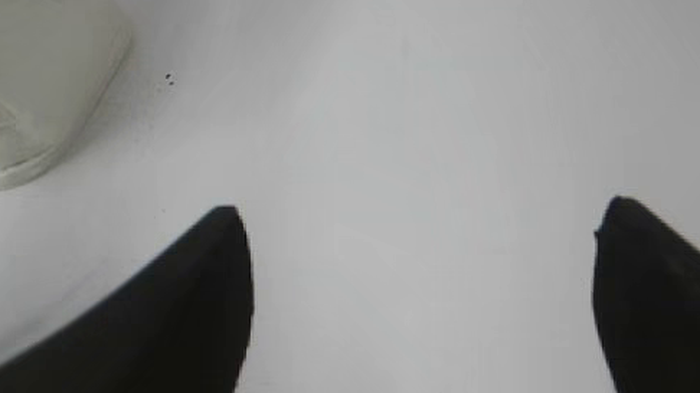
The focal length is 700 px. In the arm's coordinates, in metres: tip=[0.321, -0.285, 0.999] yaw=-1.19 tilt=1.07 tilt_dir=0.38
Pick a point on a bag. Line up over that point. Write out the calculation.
Bag: at (35, 39)
Going straight down, the gripper lands: below the picture
Gap right in the picture ≈ -0.190 m
Gap up in the picture ≈ 0.192 m
Picture right, in the arm's axes = (cos(yaw), sin(yaw)) = (cos(-1.19), sin(-1.19)) = (0.372, -0.928)
Picture up, in the arm's axes = (-sin(yaw), cos(yaw)) = (0.928, 0.372)
Move = gap right · picture right + gap up · picture up = -0.190 · (0.372, -0.928) + 0.192 · (0.928, 0.372) = (0.107, 0.248) m
Target = tip + move = (0.321, -0.285) + (0.107, 0.248) = (0.428, -0.037) m
Length of the move = √(0.107² + 0.248²) = 0.270 m
Lined up before moving (within 0.02 m)? 0.270 ≥ 0.02, so no
